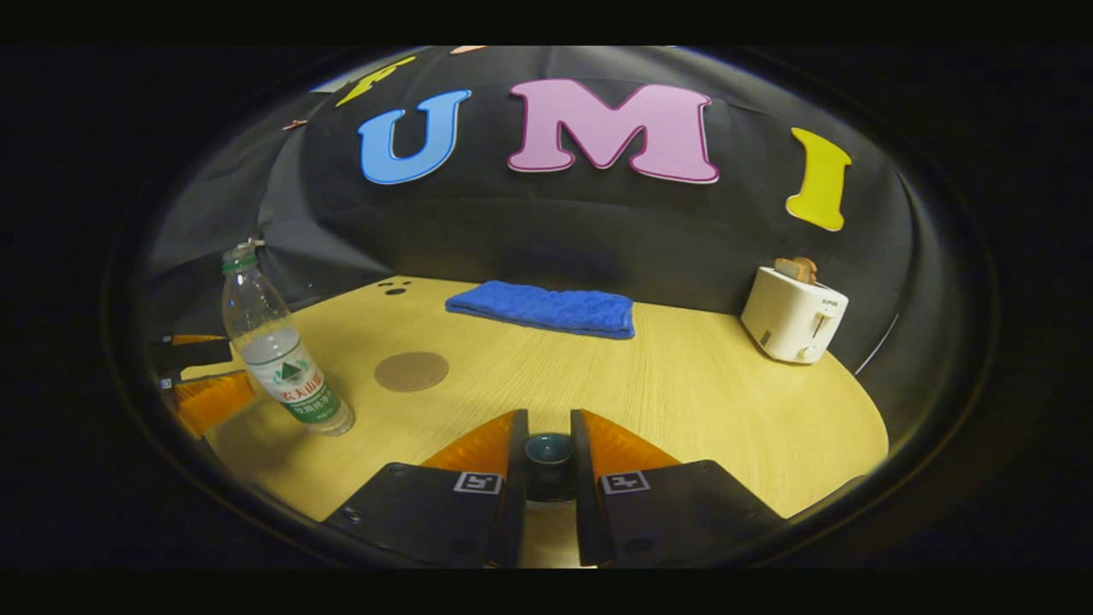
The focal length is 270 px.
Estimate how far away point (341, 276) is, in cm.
70.8
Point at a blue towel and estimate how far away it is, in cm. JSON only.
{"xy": [586, 313], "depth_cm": 46.8}
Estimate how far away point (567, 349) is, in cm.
38.6
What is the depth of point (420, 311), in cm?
48.1
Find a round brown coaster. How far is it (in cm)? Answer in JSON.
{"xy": [412, 370], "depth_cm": 30.9}
